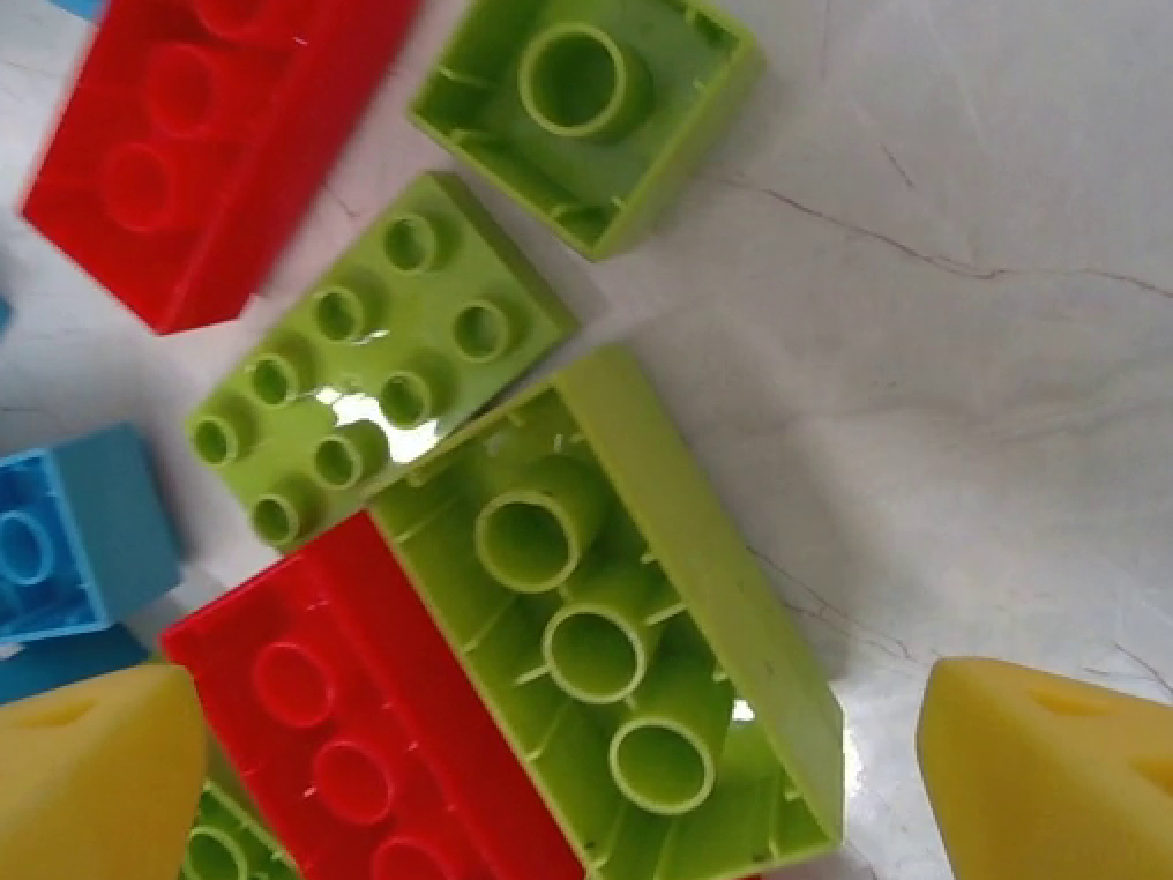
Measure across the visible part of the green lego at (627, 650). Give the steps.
True size ≈ 4.2 cm
Edge pixels: (501, 726), (760, 571)
Size in pixels = √((760 - 501)² + (726 - 571)²) = 302 px
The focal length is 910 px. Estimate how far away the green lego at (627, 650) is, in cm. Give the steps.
Depth = focal length · true size / size in pixels = 910 · 4.2 / 302 = 12.7 cm
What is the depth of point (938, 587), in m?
0.127
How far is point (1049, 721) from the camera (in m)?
0.074
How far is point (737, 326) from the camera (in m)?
0.129
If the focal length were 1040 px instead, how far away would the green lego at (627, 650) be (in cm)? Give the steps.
Depth = focal length · true size / size in pixels = 1040 · 4.2 / 302 = 14.5 cm
